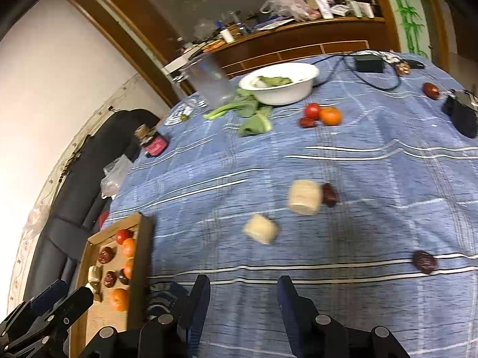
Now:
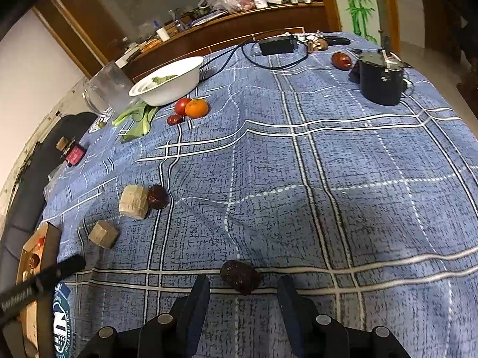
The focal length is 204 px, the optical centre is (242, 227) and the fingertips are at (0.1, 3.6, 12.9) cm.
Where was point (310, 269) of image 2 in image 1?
[461, 255]
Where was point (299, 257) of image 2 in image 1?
[455, 247]
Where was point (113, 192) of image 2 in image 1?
[263, 184]
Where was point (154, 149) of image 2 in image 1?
[305, 147]
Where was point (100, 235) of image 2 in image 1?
[268, 228]
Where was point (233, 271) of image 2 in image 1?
[424, 258]
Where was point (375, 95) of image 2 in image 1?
[463, 128]
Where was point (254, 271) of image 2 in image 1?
[433, 258]
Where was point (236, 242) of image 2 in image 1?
[417, 237]
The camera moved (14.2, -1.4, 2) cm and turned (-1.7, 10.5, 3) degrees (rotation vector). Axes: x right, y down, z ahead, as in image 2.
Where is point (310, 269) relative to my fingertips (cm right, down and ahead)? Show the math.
In image 1: (461, 255)
Lens distortion: too large to triangulate
Depth ≈ 11.9 cm
Right of the camera ≈ 4.2 cm
Down from the camera ≈ 2.6 cm
From the fingertips = (right, down, depth) − fingertips = (4.2, 2.6, 11.9) − (0.1, 3.6, 12.9) = (4.1, -1.0, -1.0) cm
Between the fingers? maybe
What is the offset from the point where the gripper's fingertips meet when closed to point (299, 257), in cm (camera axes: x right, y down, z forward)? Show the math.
In image 1: (455, 247)
Lens distortion: too large to triangulate
Depth ≈ 12.6 cm
Right of the camera ≈ 3.7 cm
Down from the camera ≈ 1.9 cm
From the fingertips = (right, down, depth) − fingertips = (3.7, 1.9, 12.6) − (0.1, 3.6, 12.9) = (3.6, -1.7, -0.3) cm
Between the fingers? maybe
